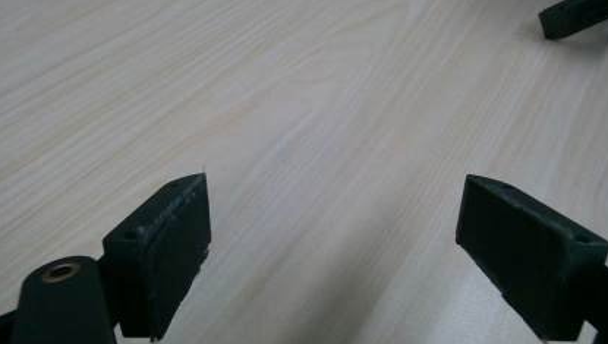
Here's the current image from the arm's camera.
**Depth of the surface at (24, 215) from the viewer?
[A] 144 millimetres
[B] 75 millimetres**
A

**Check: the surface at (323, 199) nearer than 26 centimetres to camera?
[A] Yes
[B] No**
A

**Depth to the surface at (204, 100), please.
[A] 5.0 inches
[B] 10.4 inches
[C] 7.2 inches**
C

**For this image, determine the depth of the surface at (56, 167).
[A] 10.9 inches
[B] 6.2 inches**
B

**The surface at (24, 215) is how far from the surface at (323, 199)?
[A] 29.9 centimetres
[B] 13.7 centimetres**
B

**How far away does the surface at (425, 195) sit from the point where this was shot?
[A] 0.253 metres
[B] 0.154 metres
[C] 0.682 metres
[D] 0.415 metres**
B

